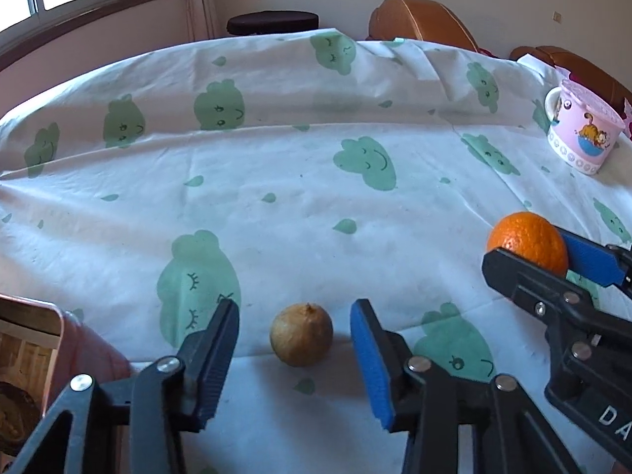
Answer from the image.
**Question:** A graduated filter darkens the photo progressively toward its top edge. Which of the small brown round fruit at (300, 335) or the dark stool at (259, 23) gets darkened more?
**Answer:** the dark stool

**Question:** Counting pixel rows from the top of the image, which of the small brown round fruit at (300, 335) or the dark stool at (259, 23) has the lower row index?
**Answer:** the dark stool

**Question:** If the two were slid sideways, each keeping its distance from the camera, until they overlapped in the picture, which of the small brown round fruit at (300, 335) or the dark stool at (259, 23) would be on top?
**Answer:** the small brown round fruit

